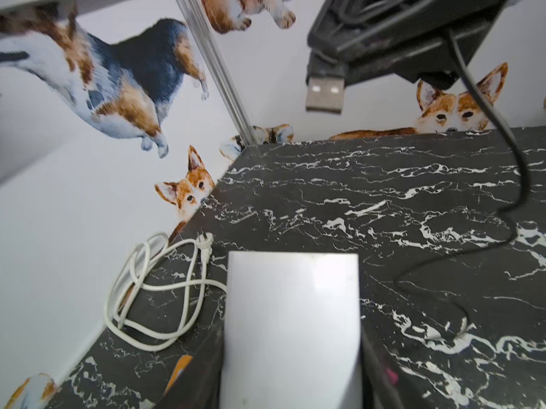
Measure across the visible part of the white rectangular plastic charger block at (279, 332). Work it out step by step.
Real span ≈ 4.2 cm
Opposite edges: (224, 332), (360, 332)
Apparent span = 360 − 224 = 136 px
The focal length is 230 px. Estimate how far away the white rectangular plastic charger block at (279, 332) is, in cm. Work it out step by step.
Depth = focal length × real span ÷ apparent span = 230 × 4.2 ÷ 136 = 7.1 cm
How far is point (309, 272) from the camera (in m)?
0.073
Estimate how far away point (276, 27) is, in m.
0.520
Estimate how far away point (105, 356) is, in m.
0.368
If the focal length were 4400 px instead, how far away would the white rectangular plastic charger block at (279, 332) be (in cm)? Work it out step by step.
Depth = focal length × real span ÷ apparent span = 4400 × 4.2 ÷ 136 = 135.9 cm
